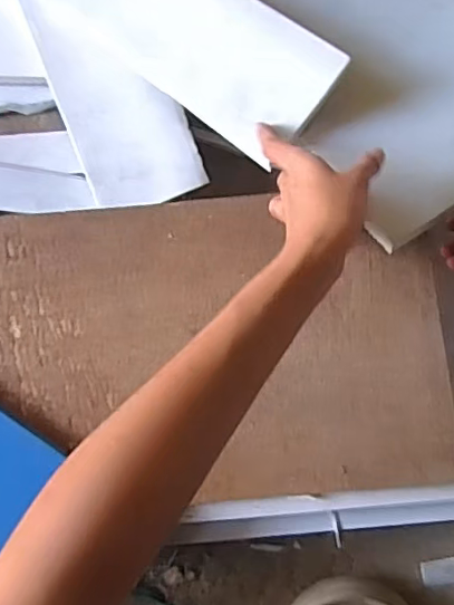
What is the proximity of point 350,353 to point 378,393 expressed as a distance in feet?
0.116

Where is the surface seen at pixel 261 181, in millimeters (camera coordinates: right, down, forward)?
(29, -102, 514)

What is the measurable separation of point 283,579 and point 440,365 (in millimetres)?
221

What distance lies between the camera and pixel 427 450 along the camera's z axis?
0.453 metres

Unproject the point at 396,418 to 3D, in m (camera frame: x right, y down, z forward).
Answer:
(0.125, 0.084, 0.459)

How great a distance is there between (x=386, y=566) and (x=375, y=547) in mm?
17

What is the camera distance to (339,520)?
48.7cm

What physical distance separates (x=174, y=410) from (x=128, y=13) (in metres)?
0.369

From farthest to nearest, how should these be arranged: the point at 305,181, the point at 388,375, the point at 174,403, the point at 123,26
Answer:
1. the point at 123,26
2. the point at 388,375
3. the point at 305,181
4. the point at 174,403

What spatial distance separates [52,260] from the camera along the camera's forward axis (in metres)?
0.495

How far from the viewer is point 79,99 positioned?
540 mm

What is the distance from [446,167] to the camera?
1.489ft

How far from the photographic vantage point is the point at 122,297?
0.489 metres

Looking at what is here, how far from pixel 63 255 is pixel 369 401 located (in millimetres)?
260

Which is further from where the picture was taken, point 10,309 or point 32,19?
point 32,19

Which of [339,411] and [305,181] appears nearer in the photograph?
[305,181]

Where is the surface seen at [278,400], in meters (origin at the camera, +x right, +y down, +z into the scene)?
(0.039, 0.071, 0.471)

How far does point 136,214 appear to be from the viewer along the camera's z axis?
493 millimetres

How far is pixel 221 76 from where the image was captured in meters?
0.489

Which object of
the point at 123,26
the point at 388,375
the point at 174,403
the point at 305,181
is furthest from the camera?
the point at 123,26

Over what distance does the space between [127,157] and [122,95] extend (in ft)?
0.175

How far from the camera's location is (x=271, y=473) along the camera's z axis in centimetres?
46.7
